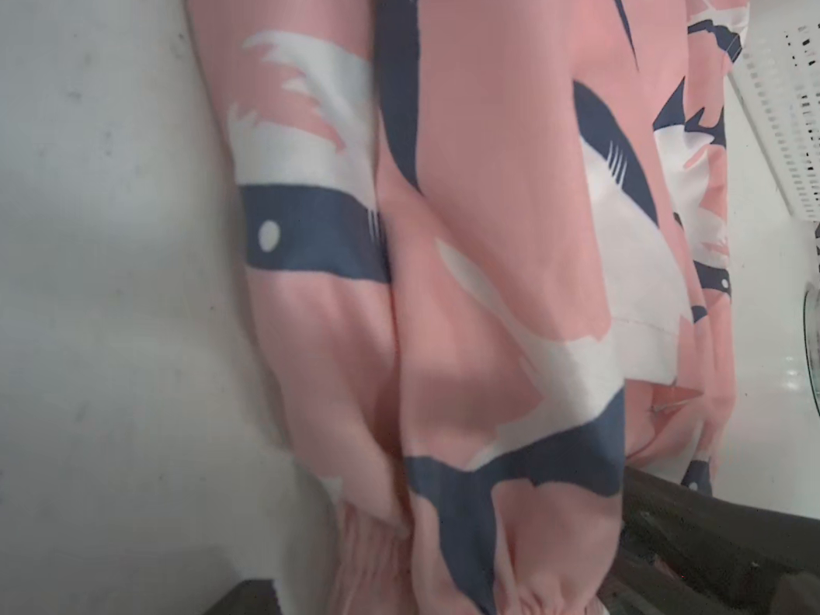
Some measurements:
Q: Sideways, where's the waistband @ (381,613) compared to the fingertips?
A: 2.0 cm left
